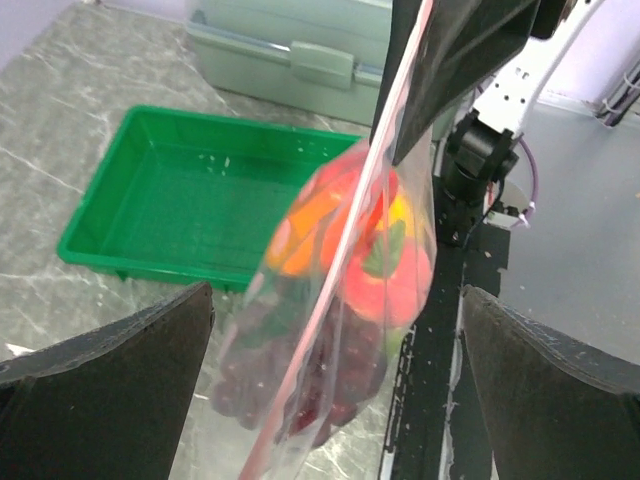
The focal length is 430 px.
1. How far do you reckon the point at (515,381) is from the point at (533,46)? [centimetres]
Around 44.9 cm.
2. 80 cm — is the point at (542,206) closer than that to the camera? (yes/no)
Yes
3. distance camera the point at (518,299)
[centimetres]
Around 55.2 cm.
